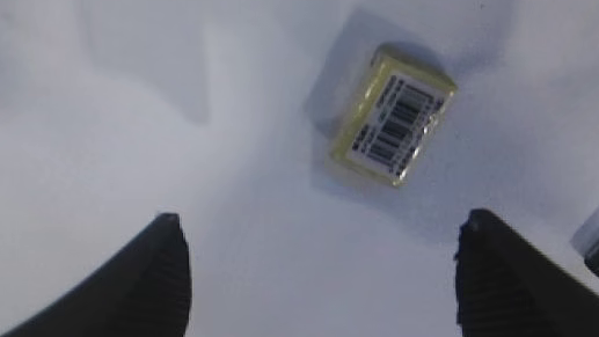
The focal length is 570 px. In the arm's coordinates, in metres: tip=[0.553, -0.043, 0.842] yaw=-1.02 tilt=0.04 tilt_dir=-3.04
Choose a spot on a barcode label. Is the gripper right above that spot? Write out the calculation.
Barcode label: pixel (394, 129)
Going straight down, the gripper lands at: (320, 129)
Gap right in the picture ≈ 0.019 m
Gap up in the picture ≈ 0.006 m
Picture right, in the arm's axes = (cos(yaw), sin(yaw)) = (cos(-1.02), sin(-1.02)) = (0.523, -0.852)
Picture up, in the arm's axes = (-sin(yaw), cos(yaw)) = (0.852, 0.523)
Move = gap right * picture right + gap up * picture up = 0.019 * (0.523, -0.852) + 0.006 * (0.852, 0.523) = (0.015, -0.013) m
Target = tip + move = (0.553, -0.043) + (0.015, -0.013) = (0.568, -0.056) m
Distance to move = sqrt(0.015^2 + (-0.013)^2) = 0.01985 m
Lined up (within 0.02 m)? 0.01985 < 0.02, so yes
